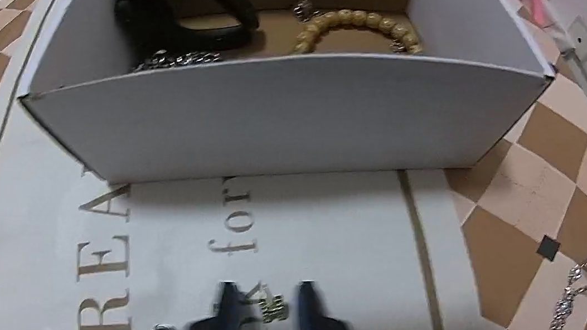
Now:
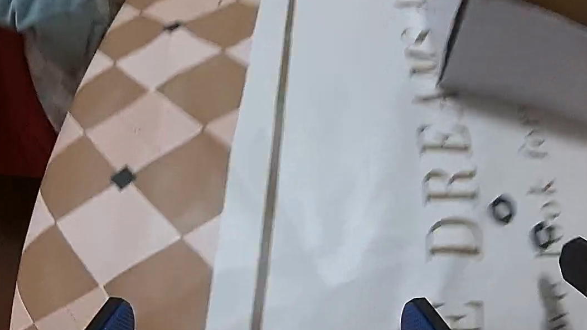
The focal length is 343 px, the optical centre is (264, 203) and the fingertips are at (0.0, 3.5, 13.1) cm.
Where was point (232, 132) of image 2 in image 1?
out of view
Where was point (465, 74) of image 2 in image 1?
[116, 165]
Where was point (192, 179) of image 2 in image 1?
out of view
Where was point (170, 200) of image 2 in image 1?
out of view
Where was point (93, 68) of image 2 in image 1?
out of view
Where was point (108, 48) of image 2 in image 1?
out of view
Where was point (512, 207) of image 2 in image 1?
out of view
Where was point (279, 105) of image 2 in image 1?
out of view
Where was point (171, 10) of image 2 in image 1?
out of view
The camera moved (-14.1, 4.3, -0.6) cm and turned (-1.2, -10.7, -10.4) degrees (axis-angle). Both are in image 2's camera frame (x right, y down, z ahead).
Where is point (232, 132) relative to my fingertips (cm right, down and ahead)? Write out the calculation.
In image 1: out of view, so can't triangulate
Depth by eye ≈ 17.6 cm
Right of the camera = (x − centre x) × depth ÷ focal length = (232 − 264) × 17.6 ÷ 343 = -1.6 cm
Down from the camera = (y − centre y) × depth ÷ focal length = (132 − 203) × 17.6 ÷ 343 = -3.6 cm
Offset = (right, down, depth) − fingertips = (-1.6, -3.6, 17.6) − (0.0, 3.5, 13.1) = (-1.6, -7.1, 4.5) cm
Would the fingertips close on that exact spot? no
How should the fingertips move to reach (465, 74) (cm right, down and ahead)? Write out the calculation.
In image 1: (116, 165)
Lens distortion: too large to triangulate
Depth by eye ≈ 15.1 cm
Right of the camera ≈ 10.7 cm
Down from the camera ≈ -6.9 cm
Offset = (right, down, depth) − fingertips = (10.7, -6.9, 15.1) − (0.0, 3.5, 13.1) = (10.7, -10.4, 2.0) cm
Would the fingertips close on that exact spot? no
